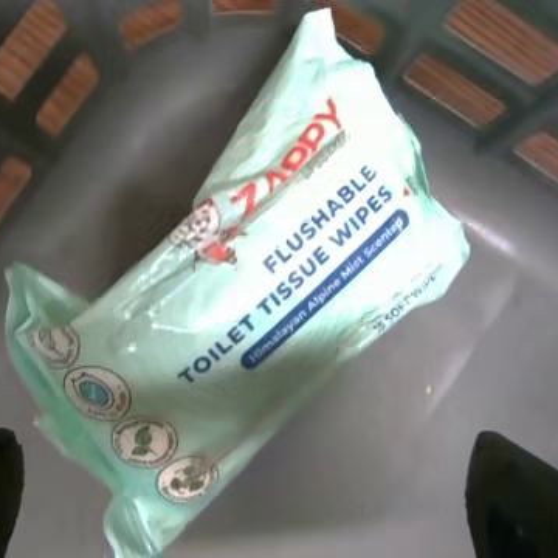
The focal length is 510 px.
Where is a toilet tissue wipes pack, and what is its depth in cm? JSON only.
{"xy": [237, 295], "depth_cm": 10.5}
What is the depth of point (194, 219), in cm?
10.2
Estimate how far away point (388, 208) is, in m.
0.112
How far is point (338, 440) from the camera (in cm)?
14.5
